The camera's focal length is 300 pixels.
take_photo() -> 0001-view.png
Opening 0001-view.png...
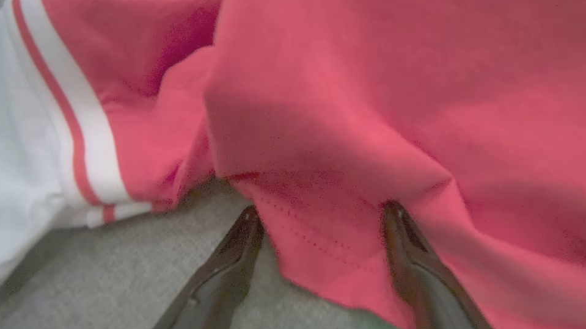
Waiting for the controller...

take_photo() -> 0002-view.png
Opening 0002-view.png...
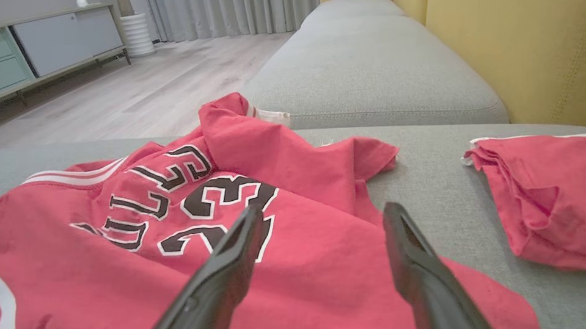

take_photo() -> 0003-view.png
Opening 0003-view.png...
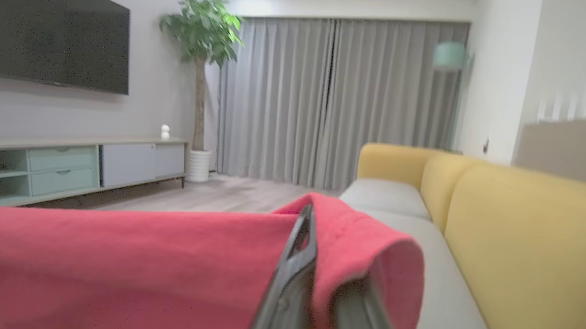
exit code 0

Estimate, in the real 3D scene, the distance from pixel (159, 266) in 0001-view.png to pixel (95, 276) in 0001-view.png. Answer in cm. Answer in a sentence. Taking depth into account, pixel (159, 266) in 0001-view.png and pixel (95, 276) in 0001-view.png are 2 cm apart.
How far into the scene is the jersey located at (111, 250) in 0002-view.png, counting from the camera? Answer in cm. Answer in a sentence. The jersey located at (111, 250) in 0002-view.png lies at roughly 20 cm from the camera.
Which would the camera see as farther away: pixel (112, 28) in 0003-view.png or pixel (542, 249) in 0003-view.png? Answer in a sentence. Comparing pixel (542, 249) in 0003-view.png and pixel (112, 28) in 0003-view.png, the more distant object is pixel (112, 28) in 0003-view.png.
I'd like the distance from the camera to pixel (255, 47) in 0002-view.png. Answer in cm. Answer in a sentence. Looking through the camera, pixel (255, 47) in 0002-view.png is about 283 cm away.
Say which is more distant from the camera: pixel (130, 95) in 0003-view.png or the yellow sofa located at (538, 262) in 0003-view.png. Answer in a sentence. Measured from the camera, the farther of pixel (130, 95) in 0003-view.png and the yellow sofa located at (538, 262) in 0003-view.png is pixel (130, 95) in 0003-view.png.
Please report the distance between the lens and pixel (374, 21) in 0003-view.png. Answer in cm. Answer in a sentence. Pixel (374, 21) in 0003-view.png sits 334 cm from the camera.
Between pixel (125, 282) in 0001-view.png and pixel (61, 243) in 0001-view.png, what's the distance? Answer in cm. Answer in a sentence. The distance of pixel (125, 282) in 0001-view.png from pixel (61, 243) in 0001-view.png is about 3 cm.
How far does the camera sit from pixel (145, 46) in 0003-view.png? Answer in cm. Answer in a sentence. From the lens, pixel (145, 46) in 0003-view.png is about 290 cm away.
